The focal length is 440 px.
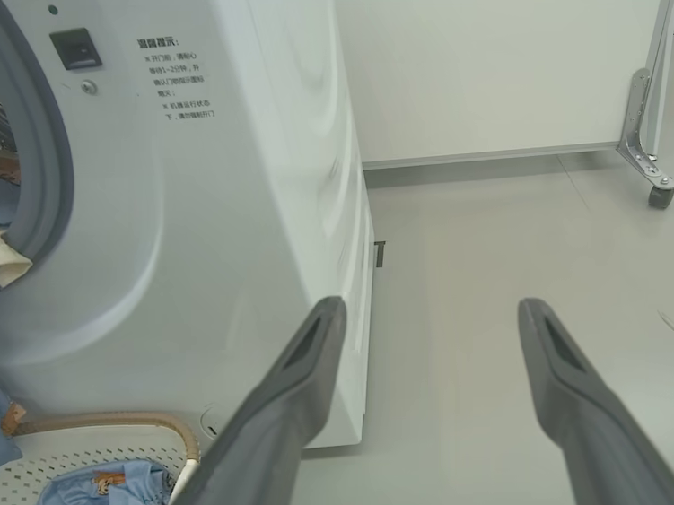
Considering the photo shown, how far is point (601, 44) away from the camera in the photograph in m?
0.766

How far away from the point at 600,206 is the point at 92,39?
847 mm

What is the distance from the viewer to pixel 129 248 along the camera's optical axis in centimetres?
35.2

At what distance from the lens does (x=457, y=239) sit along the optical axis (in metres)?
0.811

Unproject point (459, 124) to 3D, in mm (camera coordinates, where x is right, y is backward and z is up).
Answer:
(247, -874, 261)

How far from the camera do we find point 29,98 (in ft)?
0.947

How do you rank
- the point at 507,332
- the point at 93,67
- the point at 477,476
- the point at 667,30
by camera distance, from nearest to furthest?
1. the point at 93,67
2. the point at 477,476
3. the point at 507,332
4. the point at 667,30

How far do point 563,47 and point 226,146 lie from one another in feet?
2.511

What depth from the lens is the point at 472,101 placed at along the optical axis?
84.7cm

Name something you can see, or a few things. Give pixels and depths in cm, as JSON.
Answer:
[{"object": "washing machine", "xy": [244, 173], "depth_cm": 29.1}, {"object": "castor", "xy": [660, 195], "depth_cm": 76.1}, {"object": "white partition", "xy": [497, 47], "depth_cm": 78.6}]

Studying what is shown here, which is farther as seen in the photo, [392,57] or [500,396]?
[392,57]

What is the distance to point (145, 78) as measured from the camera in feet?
0.853

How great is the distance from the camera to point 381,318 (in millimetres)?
682

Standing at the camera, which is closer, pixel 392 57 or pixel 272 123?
pixel 272 123

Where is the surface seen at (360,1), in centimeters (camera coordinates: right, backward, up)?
(4.0, -76.8, 43.0)

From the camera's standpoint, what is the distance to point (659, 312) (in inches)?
22.82

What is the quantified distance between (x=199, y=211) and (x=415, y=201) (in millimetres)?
687

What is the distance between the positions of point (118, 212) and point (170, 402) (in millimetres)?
208
